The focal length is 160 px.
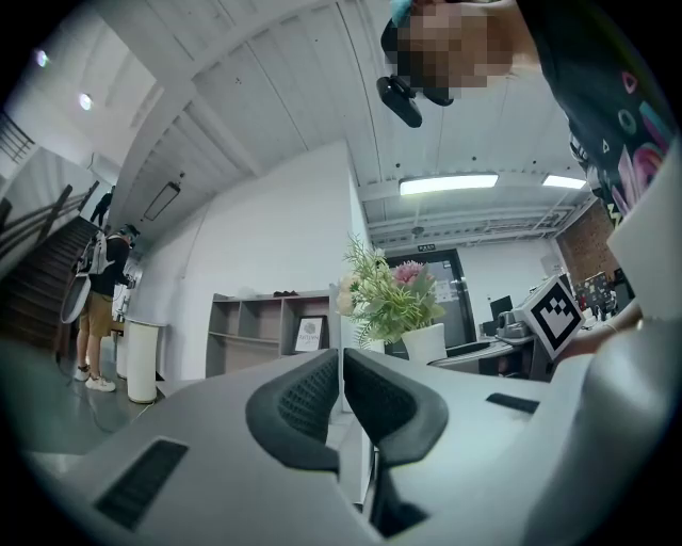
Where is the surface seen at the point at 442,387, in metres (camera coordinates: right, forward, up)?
(0.040, 0.050, -0.046)

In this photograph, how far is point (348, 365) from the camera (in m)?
0.10

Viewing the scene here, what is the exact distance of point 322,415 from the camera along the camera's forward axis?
0.251 ft

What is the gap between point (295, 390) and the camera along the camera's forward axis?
62 millimetres

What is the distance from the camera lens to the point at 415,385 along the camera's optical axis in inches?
2.15

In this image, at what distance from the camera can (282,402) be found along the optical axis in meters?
0.05

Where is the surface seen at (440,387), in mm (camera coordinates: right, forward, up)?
(39, 50, -46)

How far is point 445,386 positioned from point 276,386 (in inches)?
2.77

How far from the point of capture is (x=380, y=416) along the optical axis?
0.06 metres

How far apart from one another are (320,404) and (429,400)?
63 millimetres

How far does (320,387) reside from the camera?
8.0 cm

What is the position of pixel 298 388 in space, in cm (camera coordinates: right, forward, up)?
(-2.0, 6.4, -5.4)

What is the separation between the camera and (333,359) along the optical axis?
0.10m

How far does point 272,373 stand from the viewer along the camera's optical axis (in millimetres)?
69
